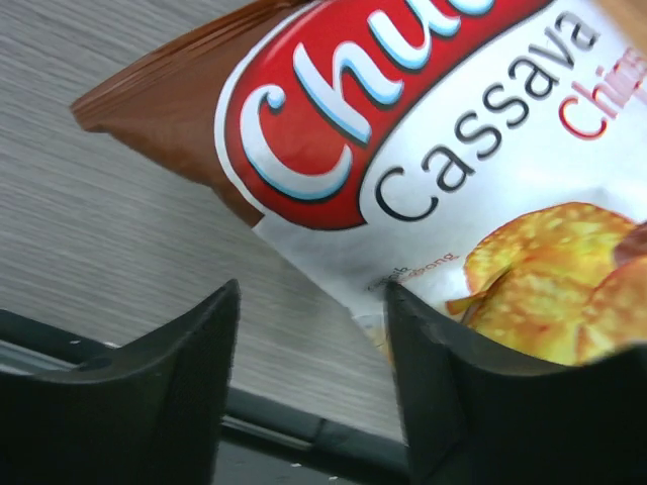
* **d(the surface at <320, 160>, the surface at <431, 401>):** 69 mm.
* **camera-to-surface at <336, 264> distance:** 134 mm.
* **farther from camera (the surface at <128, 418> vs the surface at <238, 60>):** The surface at <238, 60>.
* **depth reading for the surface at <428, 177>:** 111 mm.
